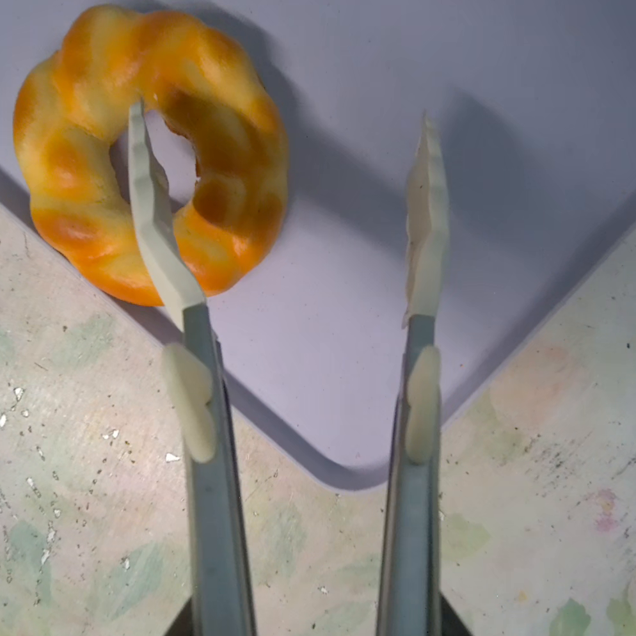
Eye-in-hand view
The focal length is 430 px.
Prompt: If I'm the end effector, what's the offset to the lilac tray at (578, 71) from my fingertips?
Response: 5.0 in right, 4.4 in up, 6.7 in forward

Prompt: Looking at the gripper, is the smooth round bun off to its left or its right?
Response: Left

Prompt: Is the smooth round bun higher or lower than the gripper's aim point in the wrist camera, and by what distance?
Response: 4.4 in up

Prompt: Would the gripper still be short of the smooth round bun after advancing 10 in in the direction it points? (Y/N)
Response: N

